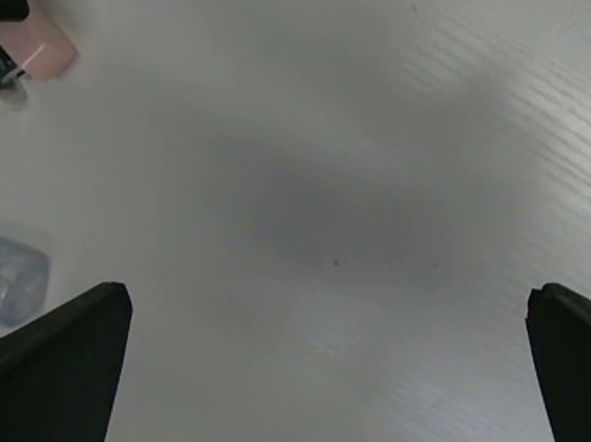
**Question:** Estimate how far from the lens the surface at (463,323) is. Give it in centimetres. Leave out the unit.
**Answer:** 27.4

**Question:** Please report the distance between the lens and the surface at (103,253). Give it in centimetres. Leave out the unit.
**Answer:** 31.1

**Question:** Guess how far the surface at (84,101) is from the lens. Give it in centimetres. Leave out the unit.
**Answer:** 30.1

**Question:** Camera-to-surface at (93,128) range? Give it in centimetres. Leave out the unit.
**Answer:** 30.2

